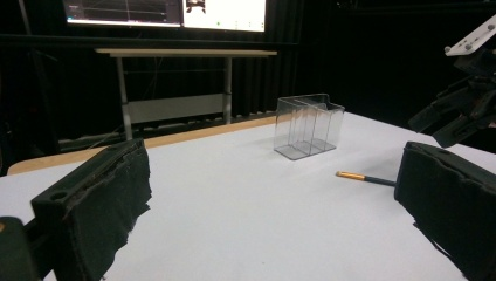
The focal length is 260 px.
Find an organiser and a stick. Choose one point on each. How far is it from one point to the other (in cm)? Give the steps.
Organiser: at (308, 125), depth ~ 45.0 cm
Stick: at (363, 178), depth ~ 40.6 cm
Gap in the image plane ~ 11.7 cm
Depth gap = 45.0 - 40.6 = 4.4 cm
Total distance = sqrt(gap in the image plane**2 + depth gap**2) = sqrt(11.7**2 + 4.4**2) = 12.5 cm
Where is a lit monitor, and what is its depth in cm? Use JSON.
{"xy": [164, 12], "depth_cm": 164.9}
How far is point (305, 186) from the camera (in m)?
0.382
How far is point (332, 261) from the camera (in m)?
0.253
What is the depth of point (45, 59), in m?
1.687
